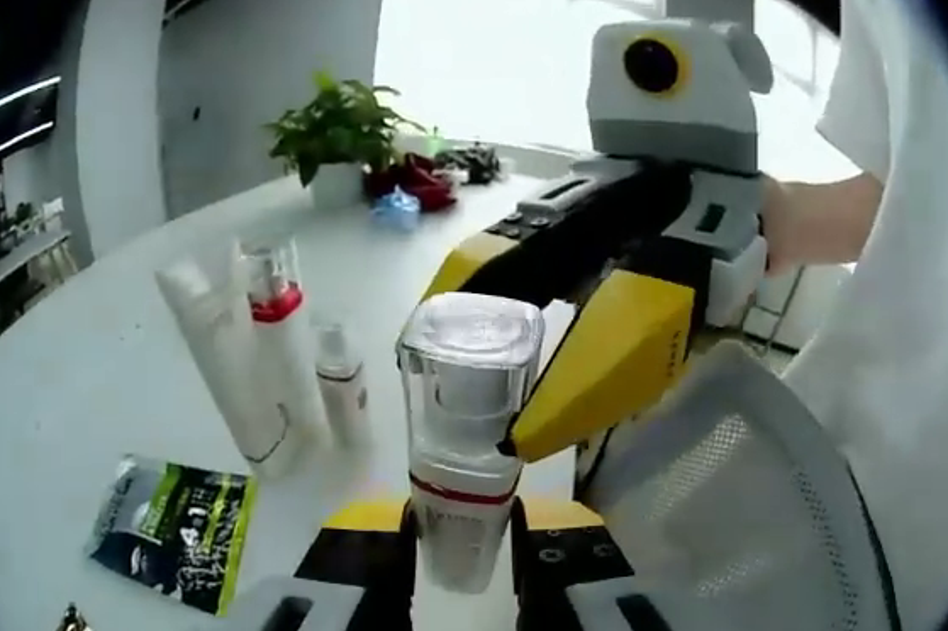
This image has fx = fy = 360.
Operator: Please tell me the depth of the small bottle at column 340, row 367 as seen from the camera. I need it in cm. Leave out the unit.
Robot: 22.2
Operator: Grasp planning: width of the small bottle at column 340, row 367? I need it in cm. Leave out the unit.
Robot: 3.3
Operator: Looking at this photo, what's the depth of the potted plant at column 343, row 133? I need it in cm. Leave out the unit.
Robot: 67.6
